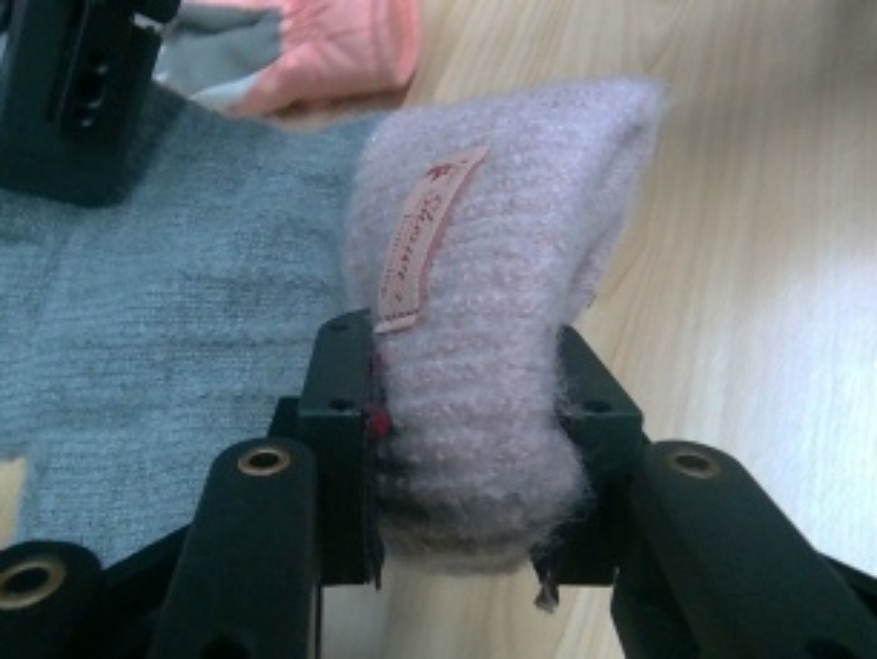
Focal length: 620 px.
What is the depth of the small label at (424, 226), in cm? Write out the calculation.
True size ≈ 3.1 cm
Opposite edges: (382, 330), (455, 152)
Size in the image = √((455 − 382)² + (330 − 152)²) = 192 px
Distance = focal length × true size ÷ size in the image = 620 × 3.1 ÷ 192 = 10.0 cm
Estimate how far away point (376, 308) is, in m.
0.10
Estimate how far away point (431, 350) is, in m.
0.09
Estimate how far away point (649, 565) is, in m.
0.07
